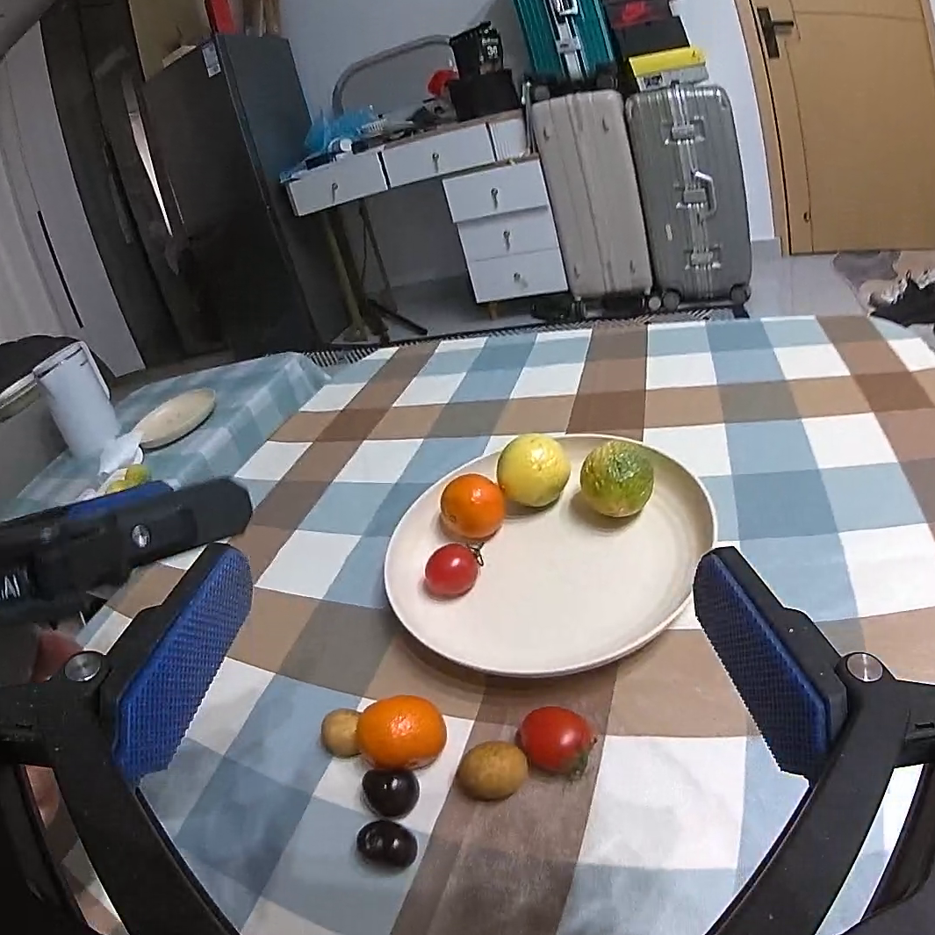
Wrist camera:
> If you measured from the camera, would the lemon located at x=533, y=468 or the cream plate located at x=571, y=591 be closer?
cream plate
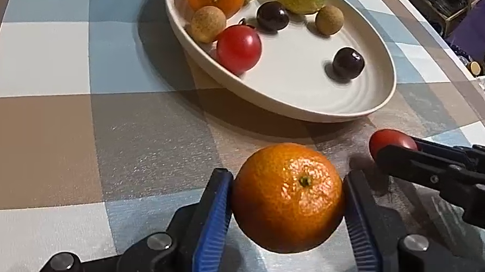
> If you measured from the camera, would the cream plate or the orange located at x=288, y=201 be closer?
orange
